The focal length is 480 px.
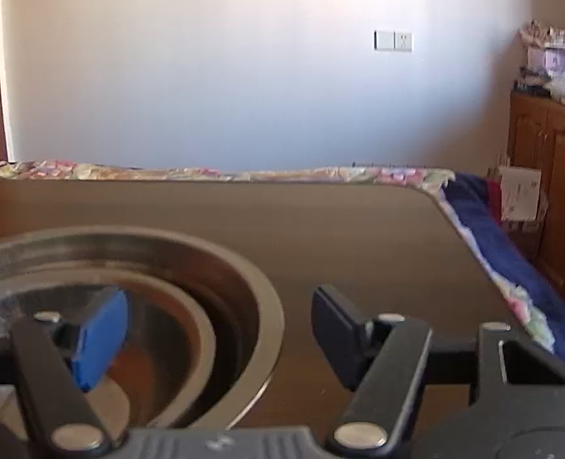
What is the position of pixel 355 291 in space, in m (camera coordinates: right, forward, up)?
(0.045, 0.296, -0.039)

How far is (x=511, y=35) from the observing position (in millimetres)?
1883

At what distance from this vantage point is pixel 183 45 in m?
1.982

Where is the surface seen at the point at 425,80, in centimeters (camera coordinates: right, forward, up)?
(64.5, 199.2, 63.8)

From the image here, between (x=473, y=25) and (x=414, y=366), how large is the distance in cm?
219.3

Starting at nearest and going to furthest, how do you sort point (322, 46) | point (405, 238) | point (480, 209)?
point (405, 238) → point (480, 209) → point (322, 46)

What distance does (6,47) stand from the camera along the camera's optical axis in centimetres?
199.8

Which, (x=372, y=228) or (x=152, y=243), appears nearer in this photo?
(x=152, y=243)

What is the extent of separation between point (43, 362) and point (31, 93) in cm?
244.2

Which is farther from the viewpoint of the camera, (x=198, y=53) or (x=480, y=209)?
(x=198, y=53)

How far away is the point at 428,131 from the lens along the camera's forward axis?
2.070 m

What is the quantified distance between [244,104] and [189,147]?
32.5 centimetres

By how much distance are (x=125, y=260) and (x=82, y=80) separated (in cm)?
218.3

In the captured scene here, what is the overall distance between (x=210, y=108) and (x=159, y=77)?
0.898 feet

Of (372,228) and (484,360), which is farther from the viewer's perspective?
(372,228)

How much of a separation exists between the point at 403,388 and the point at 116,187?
45.5 cm

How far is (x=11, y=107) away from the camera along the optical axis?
6.929ft

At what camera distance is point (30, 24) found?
1.954 meters

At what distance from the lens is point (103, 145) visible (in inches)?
85.26

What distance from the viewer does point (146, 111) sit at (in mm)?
2096

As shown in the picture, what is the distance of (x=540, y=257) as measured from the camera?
1.734m

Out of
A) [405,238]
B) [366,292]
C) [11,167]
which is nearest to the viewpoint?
[366,292]

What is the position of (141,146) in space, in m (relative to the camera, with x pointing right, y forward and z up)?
(-0.657, 2.160, 0.385)
